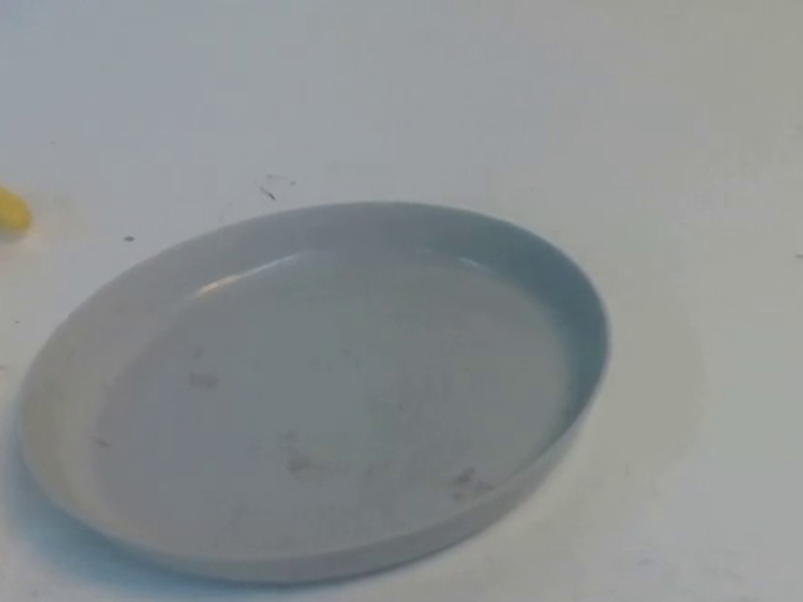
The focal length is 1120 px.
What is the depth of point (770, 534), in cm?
32.6
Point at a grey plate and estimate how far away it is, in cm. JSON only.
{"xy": [315, 392], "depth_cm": 39.0}
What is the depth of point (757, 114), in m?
0.520
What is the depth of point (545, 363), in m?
0.390
